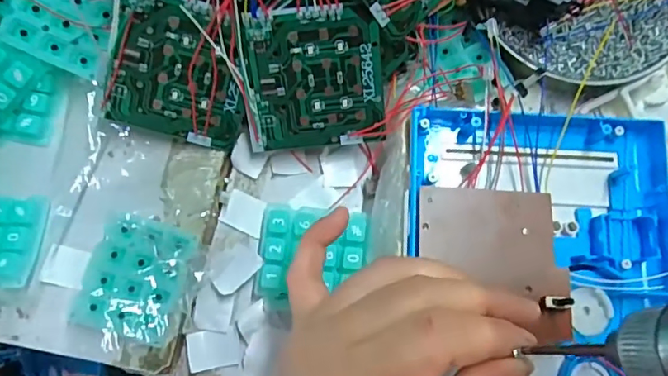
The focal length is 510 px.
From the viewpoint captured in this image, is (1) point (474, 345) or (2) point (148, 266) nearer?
(1) point (474, 345)

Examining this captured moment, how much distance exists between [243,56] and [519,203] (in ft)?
0.525

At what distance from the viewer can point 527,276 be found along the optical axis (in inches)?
9.64

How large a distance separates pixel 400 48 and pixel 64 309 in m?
0.224

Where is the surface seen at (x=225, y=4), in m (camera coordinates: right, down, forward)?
(-0.052, -0.089, 0.250)

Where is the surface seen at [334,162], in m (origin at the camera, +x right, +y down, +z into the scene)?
(0.001, -0.015, 0.298)

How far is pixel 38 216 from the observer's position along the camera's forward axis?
27.3 centimetres

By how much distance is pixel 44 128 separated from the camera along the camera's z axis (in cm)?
29.0

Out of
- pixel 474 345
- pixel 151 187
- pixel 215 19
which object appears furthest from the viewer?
pixel 151 187

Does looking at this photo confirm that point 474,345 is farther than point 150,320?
No

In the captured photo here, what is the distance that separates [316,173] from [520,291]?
12.8cm

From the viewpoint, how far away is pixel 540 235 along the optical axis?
9.94 inches

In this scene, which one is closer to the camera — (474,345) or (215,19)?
(474,345)

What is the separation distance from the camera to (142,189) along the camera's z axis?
0.284 m

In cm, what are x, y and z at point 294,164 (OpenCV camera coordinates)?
(-2.3, -1.4, 29.9)

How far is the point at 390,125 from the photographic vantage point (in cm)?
27.7

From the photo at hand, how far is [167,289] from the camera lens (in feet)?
0.863

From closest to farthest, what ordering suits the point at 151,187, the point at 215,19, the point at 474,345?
the point at 474,345 < the point at 215,19 < the point at 151,187

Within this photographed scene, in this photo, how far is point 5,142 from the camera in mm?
285

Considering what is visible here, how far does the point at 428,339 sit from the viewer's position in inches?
6.57

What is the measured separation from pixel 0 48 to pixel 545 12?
0.939ft

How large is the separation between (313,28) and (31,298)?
0.204 meters
